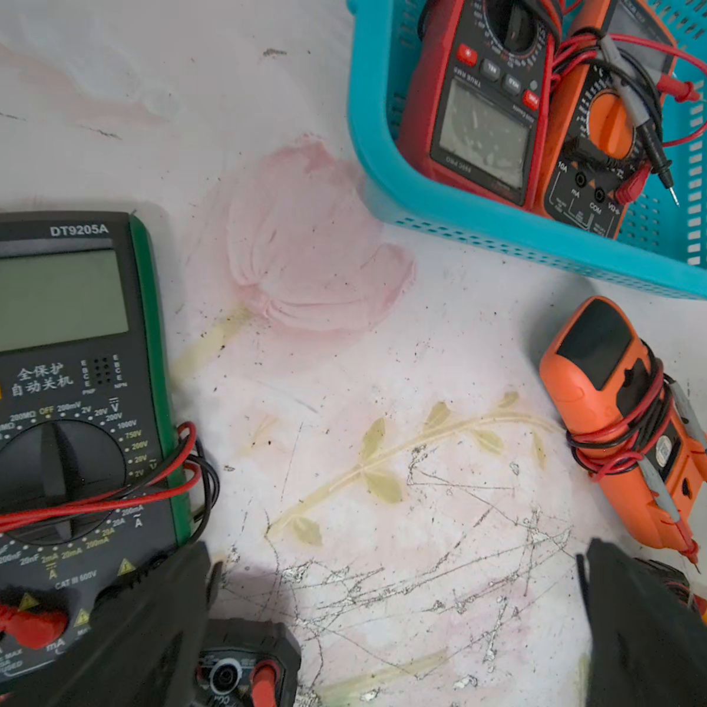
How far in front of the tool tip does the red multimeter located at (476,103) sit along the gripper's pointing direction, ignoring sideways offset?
18.5 cm.
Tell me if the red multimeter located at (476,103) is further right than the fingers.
Yes.
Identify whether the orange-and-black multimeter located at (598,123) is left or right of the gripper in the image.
Right.
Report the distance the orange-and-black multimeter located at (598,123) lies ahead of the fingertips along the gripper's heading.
23.7 cm.
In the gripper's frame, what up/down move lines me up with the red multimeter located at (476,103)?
Up by 10.0 cm.
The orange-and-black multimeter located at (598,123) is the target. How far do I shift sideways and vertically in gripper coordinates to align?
Right by 13.4 cm; up by 9.2 cm.
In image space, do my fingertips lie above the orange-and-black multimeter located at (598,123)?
No.
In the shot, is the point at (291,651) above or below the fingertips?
Below.
